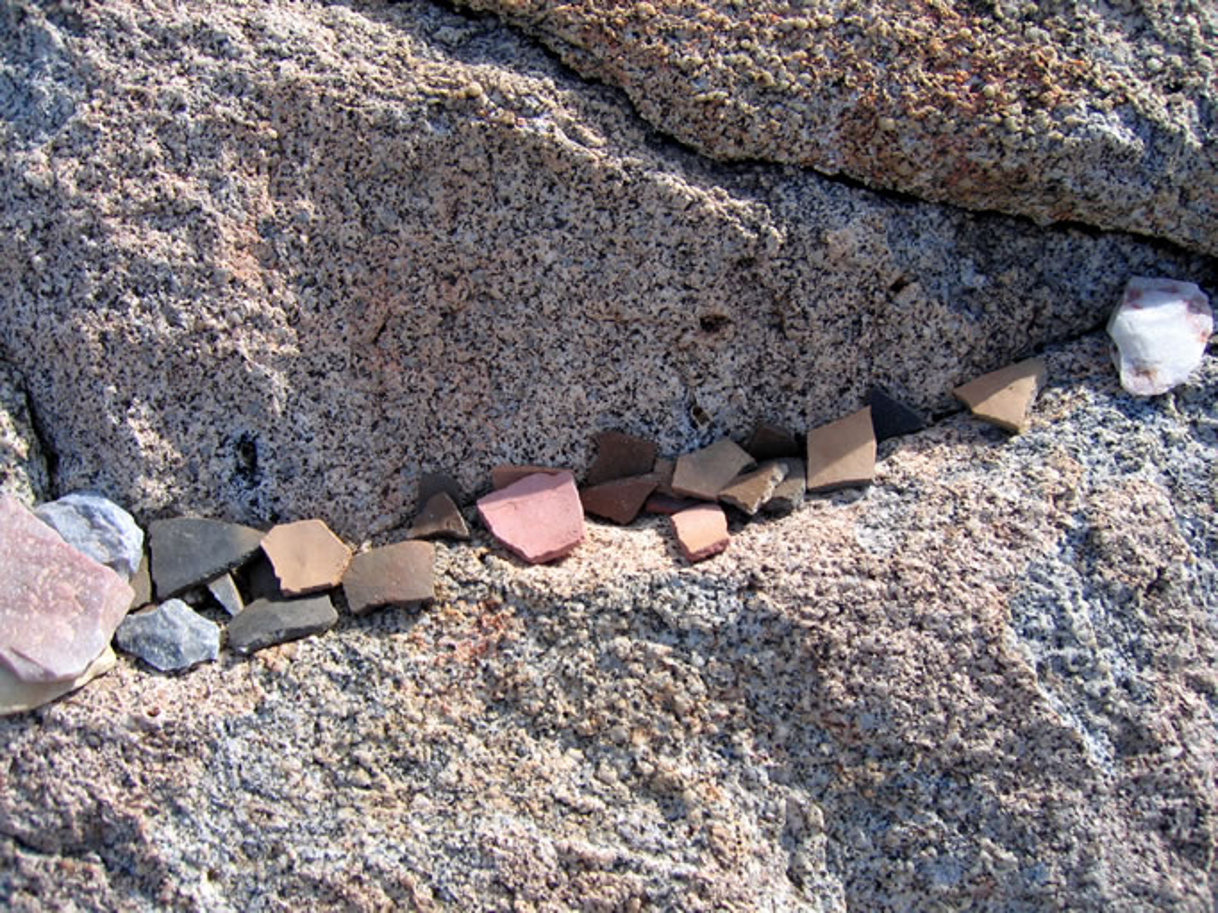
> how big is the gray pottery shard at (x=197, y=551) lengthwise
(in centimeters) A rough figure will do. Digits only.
4
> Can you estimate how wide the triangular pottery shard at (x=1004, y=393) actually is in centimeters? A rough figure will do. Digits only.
3
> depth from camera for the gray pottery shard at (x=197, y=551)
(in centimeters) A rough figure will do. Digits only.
65
